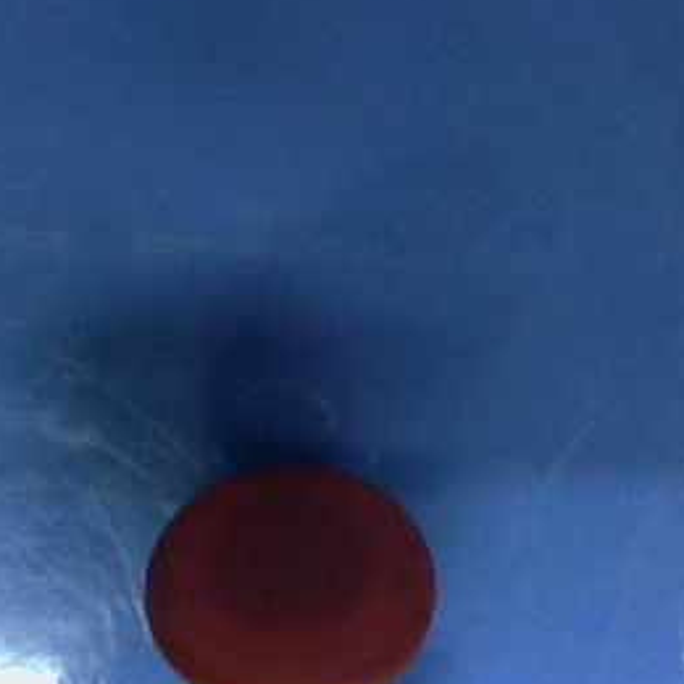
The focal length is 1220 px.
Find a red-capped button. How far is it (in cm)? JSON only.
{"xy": [293, 582], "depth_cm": 15.7}
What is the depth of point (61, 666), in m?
0.205
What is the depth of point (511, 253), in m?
0.158
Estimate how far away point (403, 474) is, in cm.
17.9
